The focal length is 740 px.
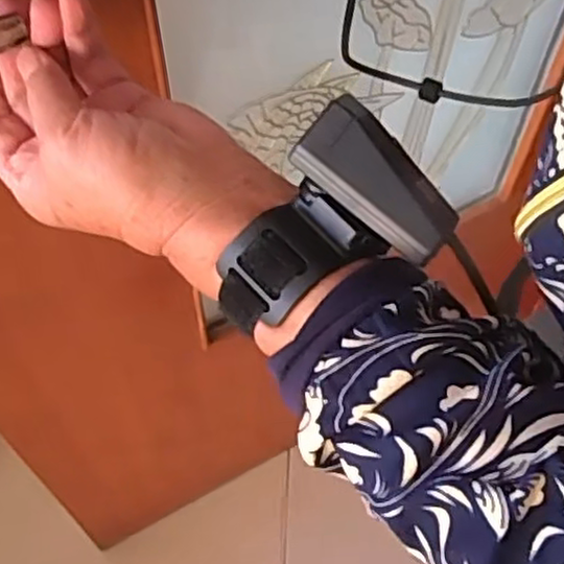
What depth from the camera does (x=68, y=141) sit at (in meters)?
0.30

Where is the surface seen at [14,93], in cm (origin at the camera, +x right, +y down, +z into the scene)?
(-12.3, -8.7, 34.7)

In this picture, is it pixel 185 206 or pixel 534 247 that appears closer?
pixel 534 247

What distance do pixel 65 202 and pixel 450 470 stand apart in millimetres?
188

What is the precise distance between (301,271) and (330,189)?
3.5cm

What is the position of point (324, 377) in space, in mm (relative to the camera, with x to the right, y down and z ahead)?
(15, 34, 259)

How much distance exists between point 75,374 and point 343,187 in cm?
52.8

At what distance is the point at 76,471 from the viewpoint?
0.88 m

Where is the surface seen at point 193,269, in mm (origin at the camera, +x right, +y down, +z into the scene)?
(-35, -5, 300)

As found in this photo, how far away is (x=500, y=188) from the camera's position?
0.86 m

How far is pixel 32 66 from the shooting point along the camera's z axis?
0.33 metres

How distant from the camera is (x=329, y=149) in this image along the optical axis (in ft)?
0.93

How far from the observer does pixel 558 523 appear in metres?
0.22

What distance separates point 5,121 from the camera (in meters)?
0.35

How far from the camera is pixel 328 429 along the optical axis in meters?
0.27

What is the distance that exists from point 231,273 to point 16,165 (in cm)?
12.0

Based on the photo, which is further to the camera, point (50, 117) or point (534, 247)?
point (50, 117)

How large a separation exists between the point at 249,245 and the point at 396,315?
0.06m

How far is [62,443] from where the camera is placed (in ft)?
2.65

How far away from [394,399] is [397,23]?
15.67 inches
